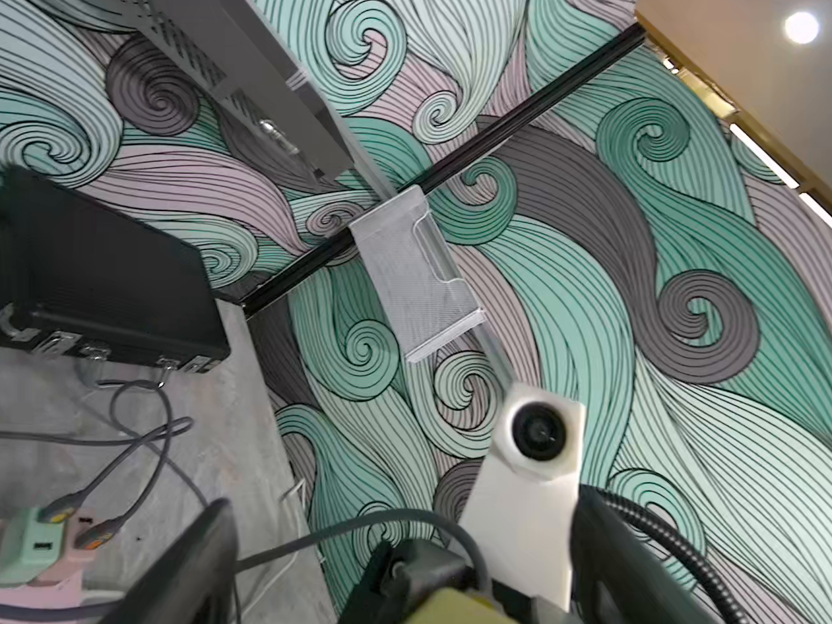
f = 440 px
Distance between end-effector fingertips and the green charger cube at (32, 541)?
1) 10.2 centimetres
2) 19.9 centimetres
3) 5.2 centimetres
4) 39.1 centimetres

4

